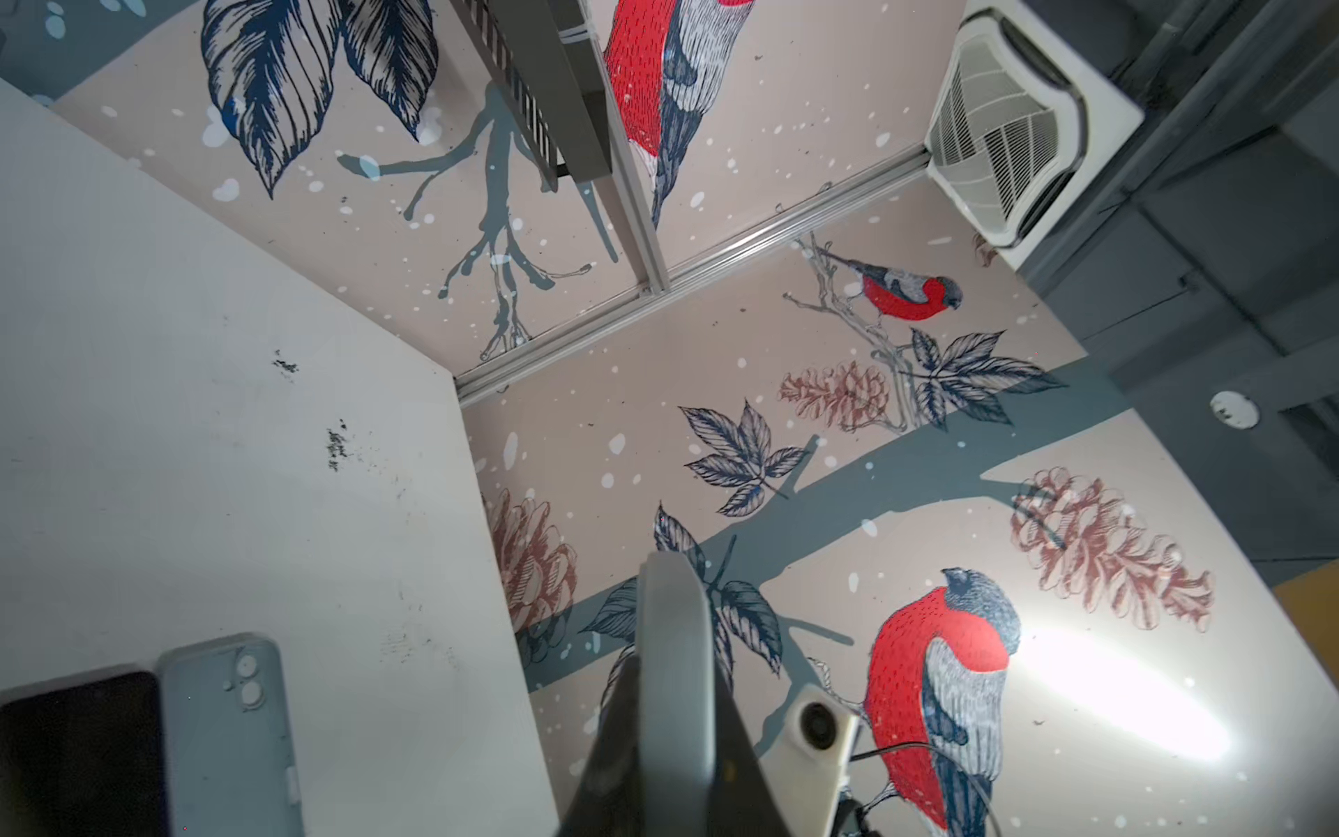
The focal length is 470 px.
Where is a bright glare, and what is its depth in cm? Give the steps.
Location: (1085, 669)
Edges: (1111, 722), (1142, 664)
Size in pixels = sqrt((1142 - 1111)**2 + (722 - 664)**2) = 66 px
Actual size ~ 7.8 cm
Distance from the camera = focal length * actual size / size in pixels = 470 * 7.8 / 66 = 55.5 cm
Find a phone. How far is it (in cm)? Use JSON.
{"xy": [234, 794], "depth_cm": 30.2}
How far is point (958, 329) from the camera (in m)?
0.746
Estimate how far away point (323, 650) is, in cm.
40.1
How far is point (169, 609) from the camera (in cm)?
31.0
